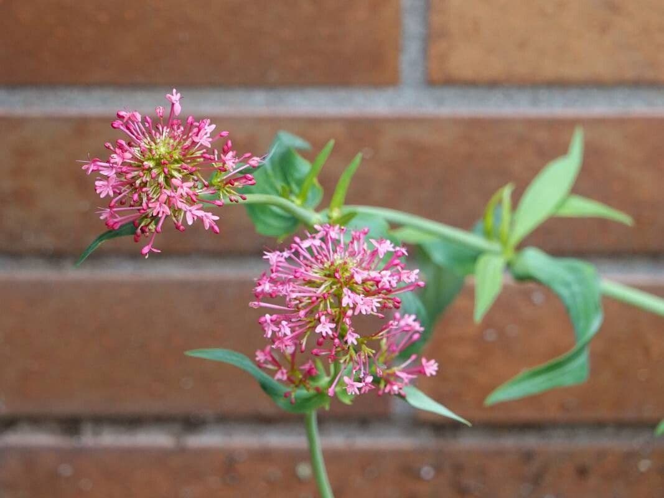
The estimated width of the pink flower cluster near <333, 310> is 5 cm.
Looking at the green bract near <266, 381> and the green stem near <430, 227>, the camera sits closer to the green bract.
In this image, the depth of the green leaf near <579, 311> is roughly 43 cm.
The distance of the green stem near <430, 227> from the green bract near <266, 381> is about 10 cm.
